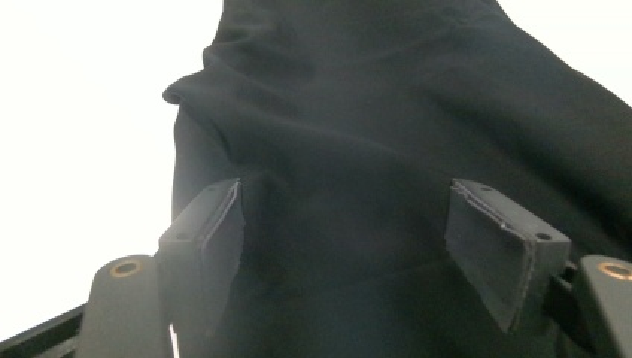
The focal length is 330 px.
<question>What's the 3D distance the black garment seen at x=373, y=112 to the point at x=181, y=63 in inches? Reply in plain English.</question>
<answer>The distance is about 4.8 in.</answer>
<question>What's the difference between how far the black garment seen at x=373, y=112 is and how far the point at x=301, y=273 is from the camera in inches? Reply in plain English.</question>
<answer>Looks like 2.0 in.</answer>
<question>camera distance: the point at x=93, y=149 less than the point at x=133, y=291?</question>
<answer>No</answer>
<question>Say the depth of the point at x=264, y=293. Answer in inches. Reply in plain English.</question>
<answer>Its depth is about 4.3 in.</answer>
